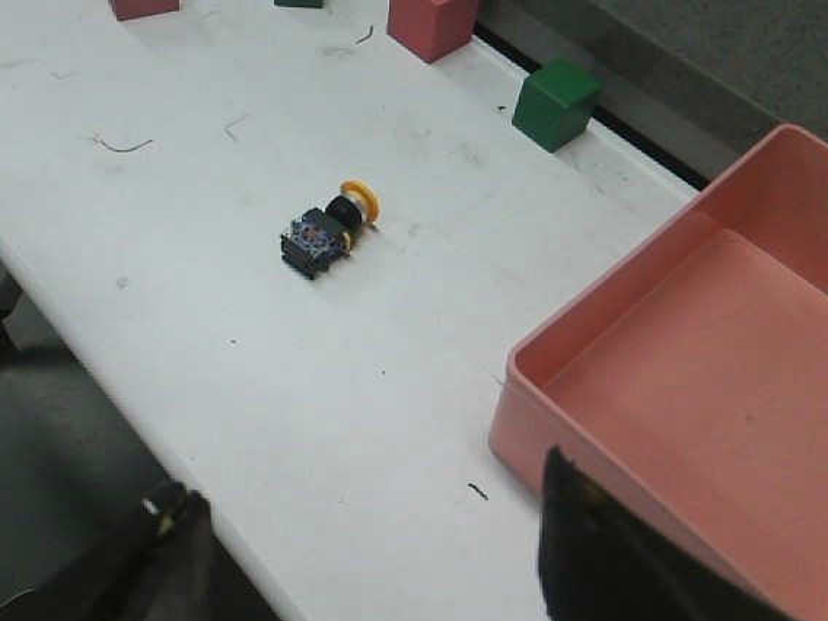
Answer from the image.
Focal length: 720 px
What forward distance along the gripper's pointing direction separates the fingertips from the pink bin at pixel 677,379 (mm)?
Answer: 357
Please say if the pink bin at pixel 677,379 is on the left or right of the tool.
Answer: right
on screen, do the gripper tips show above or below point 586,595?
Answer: above
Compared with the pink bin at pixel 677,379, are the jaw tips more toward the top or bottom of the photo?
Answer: bottom
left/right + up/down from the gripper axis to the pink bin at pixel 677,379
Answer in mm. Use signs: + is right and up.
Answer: 214, -133
